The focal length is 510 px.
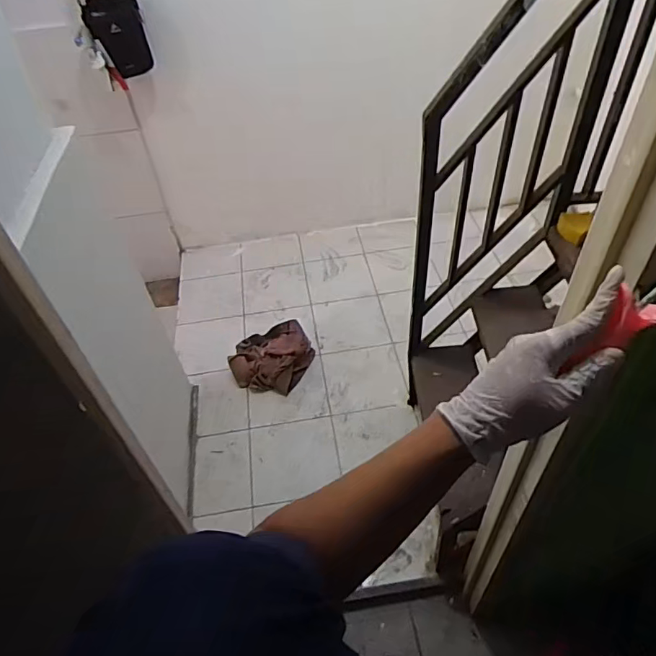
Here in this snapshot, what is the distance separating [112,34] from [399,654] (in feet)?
6.715

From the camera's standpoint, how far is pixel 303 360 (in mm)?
1869

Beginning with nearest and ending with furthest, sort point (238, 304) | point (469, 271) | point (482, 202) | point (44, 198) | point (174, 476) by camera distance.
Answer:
1. point (44, 198)
2. point (482, 202)
3. point (469, 271)
4. point (174, 476)
5. point (238, 304)

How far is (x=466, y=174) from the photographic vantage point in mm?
1187

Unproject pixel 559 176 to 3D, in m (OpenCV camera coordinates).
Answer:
(0.538, -0.352, 1.192)

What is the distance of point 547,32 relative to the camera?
38.43 inches

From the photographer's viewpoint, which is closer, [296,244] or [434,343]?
[434,343]

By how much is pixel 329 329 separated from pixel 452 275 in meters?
0.759

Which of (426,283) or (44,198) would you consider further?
(426,283)

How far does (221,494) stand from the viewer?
1651 millimetres

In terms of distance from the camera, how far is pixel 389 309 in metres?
2.097

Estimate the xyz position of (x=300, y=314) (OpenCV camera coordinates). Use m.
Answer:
(-0.116, -0.055, 2.121)

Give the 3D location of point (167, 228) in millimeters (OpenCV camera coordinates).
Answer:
(-727, -452, 2318)

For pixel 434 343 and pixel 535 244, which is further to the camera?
pixel 434 343

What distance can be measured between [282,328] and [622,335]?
1532 mm

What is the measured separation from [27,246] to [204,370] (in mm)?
1064

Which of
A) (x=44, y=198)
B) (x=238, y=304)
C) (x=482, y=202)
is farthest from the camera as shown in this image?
(x=238, y=304)

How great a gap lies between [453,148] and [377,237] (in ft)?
4.240

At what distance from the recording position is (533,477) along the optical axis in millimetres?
849

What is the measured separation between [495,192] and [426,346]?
1.765ft

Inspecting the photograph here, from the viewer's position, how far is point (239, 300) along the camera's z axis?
82.63 inches

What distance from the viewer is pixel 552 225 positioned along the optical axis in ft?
4.119

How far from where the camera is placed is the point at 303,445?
171.9 cm
